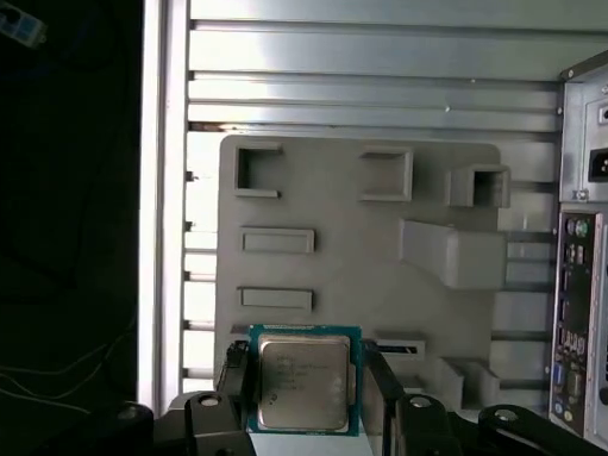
* **the surface at 271,422 vs the surface at 131,74 nearer camera:** the surface at 271,422
* **the surface at 132,23 observed depth:** 46.3 inches
* **the surface at 152,391 vs the surface at 44,48 closest:** the surface at 152,391
* **the surface at 319,117 camera distance:** 14.6 inches
* **the surface at 108,281 depth from viewpoint:** 47.9 inches
